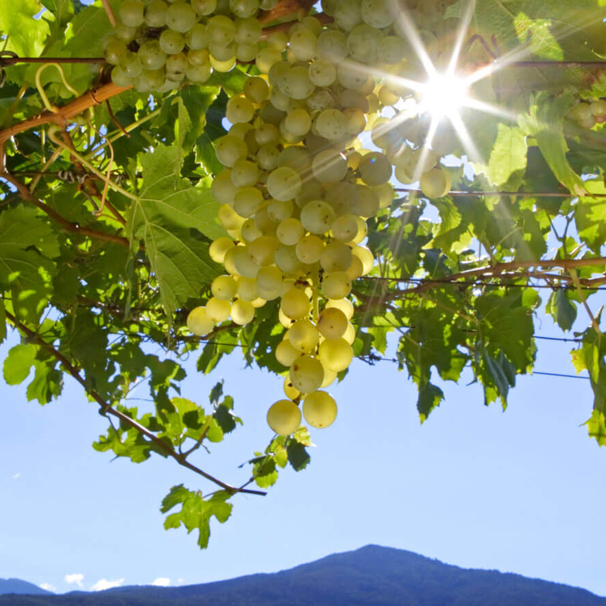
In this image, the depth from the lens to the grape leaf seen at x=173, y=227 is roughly 60.4 cm.
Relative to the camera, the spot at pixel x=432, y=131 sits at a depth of 38.5 cm.
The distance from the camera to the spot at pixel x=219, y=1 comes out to 38.6 cm.
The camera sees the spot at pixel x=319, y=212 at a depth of 38.0 cm.
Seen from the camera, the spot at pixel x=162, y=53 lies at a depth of 39.7 cm.
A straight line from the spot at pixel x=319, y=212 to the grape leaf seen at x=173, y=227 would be 24.2 cm long.
